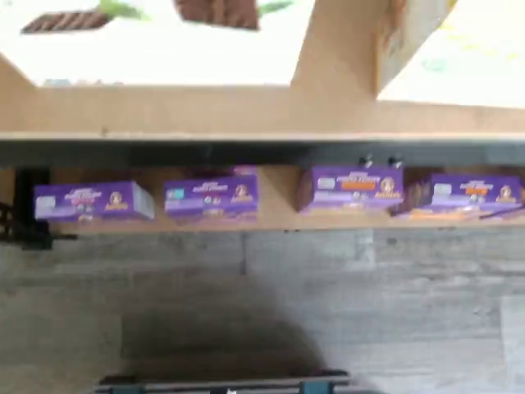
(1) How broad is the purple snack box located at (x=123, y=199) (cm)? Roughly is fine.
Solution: Looks like 5 cm.
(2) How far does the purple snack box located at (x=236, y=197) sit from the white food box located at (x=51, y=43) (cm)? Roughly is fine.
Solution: Close to 52 cm.
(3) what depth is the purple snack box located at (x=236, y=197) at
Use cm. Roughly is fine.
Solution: 73 cm, roughly.
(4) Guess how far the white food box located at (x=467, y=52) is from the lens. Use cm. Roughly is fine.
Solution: Maybe 22 cm.
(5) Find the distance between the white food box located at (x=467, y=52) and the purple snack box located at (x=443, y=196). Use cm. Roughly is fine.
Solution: Looks like 57 cm.
